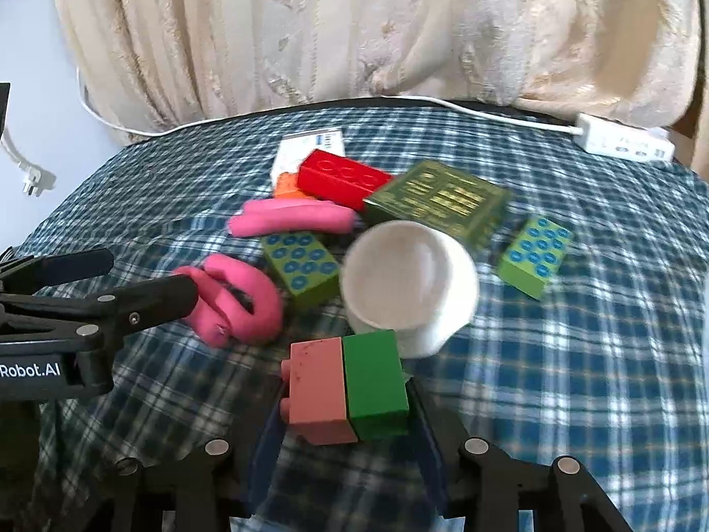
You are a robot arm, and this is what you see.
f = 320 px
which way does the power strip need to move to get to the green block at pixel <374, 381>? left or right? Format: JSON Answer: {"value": "left"}
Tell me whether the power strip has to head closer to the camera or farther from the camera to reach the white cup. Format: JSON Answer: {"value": "closer"}
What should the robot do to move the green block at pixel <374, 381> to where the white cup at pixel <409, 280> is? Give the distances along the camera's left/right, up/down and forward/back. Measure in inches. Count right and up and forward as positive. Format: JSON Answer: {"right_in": 0.7, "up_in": 1.4, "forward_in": 1.3}
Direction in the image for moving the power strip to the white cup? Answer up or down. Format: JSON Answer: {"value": "down"}
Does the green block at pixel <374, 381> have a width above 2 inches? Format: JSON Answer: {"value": false}
